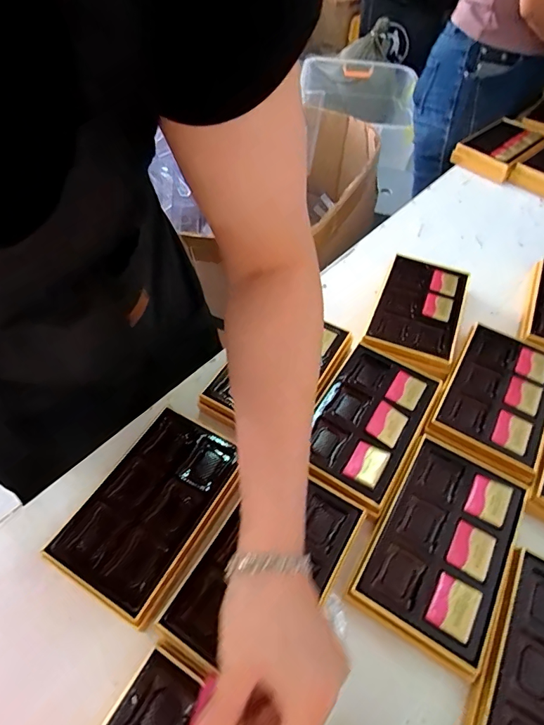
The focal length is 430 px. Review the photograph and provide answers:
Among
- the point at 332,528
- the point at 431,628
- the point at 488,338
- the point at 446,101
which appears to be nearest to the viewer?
the point at 431,628

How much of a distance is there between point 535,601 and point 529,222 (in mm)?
596

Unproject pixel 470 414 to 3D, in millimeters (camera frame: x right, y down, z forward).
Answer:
(204, 53, 444)

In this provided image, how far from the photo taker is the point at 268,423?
281 millimetres

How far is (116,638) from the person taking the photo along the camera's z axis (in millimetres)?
338

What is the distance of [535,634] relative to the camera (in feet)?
1.07

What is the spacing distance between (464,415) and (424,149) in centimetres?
82.1

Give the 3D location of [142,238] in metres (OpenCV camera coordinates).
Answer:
(-0.123, -0.118, 0.411)

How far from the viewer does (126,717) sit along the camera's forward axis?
0.962 feet

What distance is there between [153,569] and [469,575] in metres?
0.25

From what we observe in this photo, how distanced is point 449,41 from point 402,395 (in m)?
0.90

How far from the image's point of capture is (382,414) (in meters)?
0.43

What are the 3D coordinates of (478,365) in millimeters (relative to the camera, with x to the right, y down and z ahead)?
(231, 4, 483)

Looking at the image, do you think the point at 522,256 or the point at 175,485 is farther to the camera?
the point at 522,256

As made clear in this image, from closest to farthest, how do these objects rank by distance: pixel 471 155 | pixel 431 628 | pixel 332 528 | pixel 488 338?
pixel 431 628, pixel 332 528, pixel 488 338, pixel 471 155

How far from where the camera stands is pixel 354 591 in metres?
0.34

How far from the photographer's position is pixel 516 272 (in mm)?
613

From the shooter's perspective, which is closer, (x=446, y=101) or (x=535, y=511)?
(x=535, y=511)

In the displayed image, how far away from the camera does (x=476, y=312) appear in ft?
1.90

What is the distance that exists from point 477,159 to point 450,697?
824 millimetres

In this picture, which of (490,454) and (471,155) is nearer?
(490,454)

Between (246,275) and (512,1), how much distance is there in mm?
898

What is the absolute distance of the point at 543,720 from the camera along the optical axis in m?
0.30
